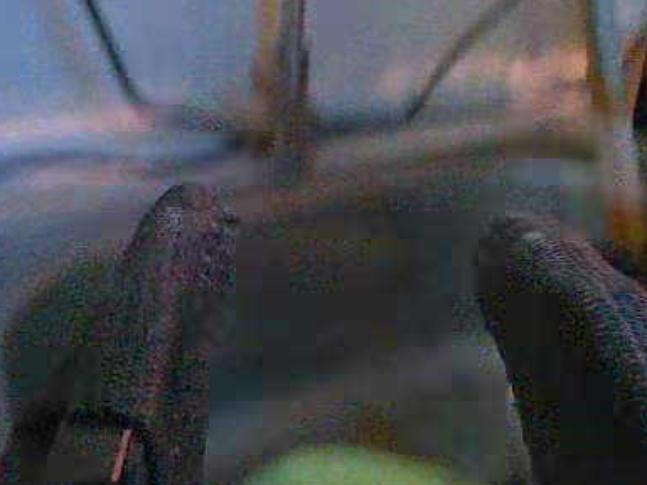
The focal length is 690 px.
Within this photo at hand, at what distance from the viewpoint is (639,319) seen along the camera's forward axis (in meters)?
0.073

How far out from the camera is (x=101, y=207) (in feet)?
1.338

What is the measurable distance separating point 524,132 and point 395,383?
0.253 m

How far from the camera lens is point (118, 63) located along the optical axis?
418 mm

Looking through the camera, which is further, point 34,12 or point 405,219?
point 405,219

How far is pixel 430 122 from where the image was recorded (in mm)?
587

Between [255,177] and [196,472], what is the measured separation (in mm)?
400

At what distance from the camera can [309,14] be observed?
489mm

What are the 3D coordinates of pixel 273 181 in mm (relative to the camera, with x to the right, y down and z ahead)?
(-34, -42, 466)

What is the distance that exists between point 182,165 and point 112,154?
4.7cm

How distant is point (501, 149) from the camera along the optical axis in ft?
1.852

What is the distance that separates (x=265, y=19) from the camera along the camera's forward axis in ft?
1.488

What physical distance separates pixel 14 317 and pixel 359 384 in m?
0.268

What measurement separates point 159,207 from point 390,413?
427 mm

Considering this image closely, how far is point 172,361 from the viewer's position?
69 mm

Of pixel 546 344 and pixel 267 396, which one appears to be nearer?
pixel 546 344

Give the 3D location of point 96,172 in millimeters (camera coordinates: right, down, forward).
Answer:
(-145, -44, 429)

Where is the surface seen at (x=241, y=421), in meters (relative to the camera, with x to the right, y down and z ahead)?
(-0.055, 0.119, 0.457)

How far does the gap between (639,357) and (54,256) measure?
1.105 ft

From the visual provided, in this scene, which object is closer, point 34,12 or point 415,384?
point 34,12

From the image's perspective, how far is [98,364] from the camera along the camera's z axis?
0.066 meters

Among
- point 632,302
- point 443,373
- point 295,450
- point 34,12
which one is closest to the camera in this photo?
point 632,302

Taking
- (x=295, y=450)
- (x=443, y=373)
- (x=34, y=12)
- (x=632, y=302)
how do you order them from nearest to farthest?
(x=632, y=302) < (x=34, y=12) < (x=295, y=450) < (x=443, y=373)
